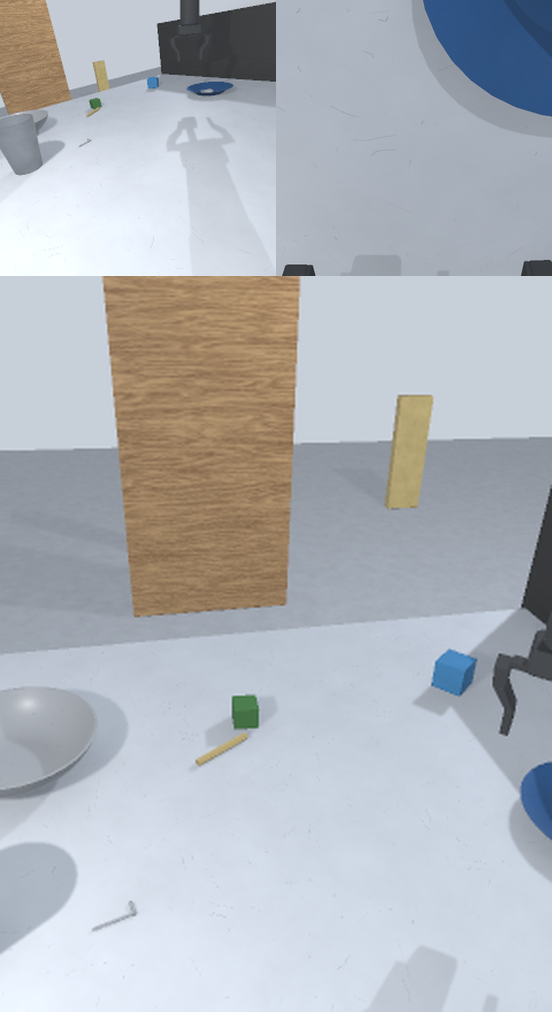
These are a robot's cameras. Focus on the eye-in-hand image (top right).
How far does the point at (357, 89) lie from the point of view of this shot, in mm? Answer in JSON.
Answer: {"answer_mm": 237}
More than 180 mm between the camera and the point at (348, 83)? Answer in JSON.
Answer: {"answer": true}
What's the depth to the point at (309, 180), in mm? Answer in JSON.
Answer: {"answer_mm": 283}
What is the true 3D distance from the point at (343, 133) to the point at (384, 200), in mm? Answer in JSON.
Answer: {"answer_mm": 58}
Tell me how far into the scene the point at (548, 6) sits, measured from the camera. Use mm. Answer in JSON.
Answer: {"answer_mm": 199}
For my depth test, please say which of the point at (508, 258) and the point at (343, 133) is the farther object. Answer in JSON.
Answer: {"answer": "point at (508, 258)"}
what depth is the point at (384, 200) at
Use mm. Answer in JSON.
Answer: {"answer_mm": 292}
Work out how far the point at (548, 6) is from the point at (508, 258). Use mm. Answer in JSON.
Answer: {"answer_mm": 190}
